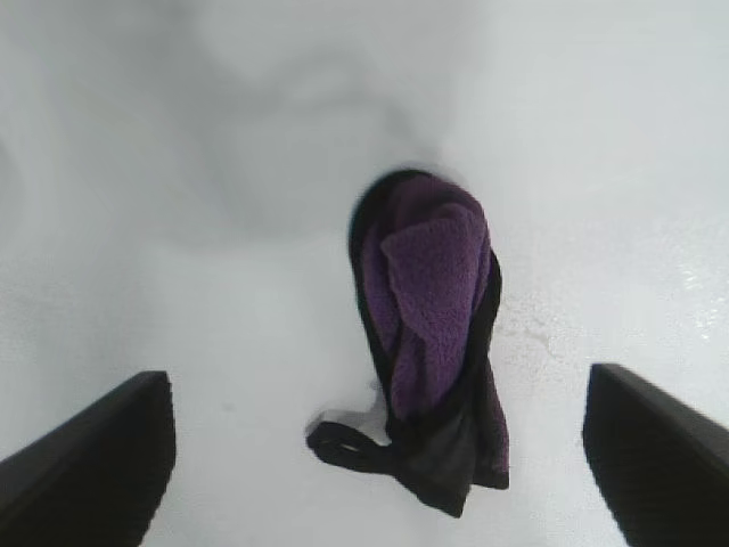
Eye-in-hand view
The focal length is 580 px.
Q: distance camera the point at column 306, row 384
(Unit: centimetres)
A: 26.1 cm.
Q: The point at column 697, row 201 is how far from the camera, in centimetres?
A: 22.8 cm.
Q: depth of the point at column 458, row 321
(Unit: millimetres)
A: 225 mm.
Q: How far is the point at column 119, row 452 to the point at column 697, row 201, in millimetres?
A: 220 mm.
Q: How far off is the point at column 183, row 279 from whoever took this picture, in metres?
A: 0.257 m.
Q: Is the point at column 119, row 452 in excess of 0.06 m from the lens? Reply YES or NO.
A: YES.
